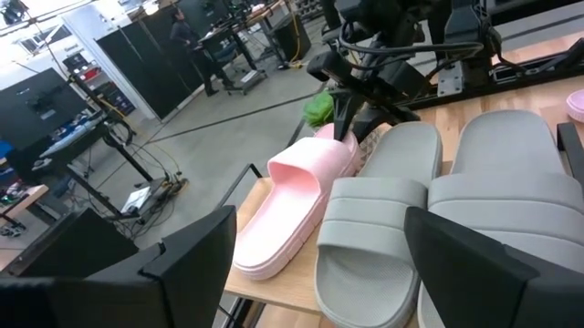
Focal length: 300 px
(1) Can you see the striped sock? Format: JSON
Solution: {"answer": false}
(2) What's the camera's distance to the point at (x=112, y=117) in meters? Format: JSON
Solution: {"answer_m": 2.87}
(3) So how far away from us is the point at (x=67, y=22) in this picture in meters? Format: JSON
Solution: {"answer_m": 4.05}
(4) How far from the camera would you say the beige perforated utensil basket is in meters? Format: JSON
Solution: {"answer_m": null}
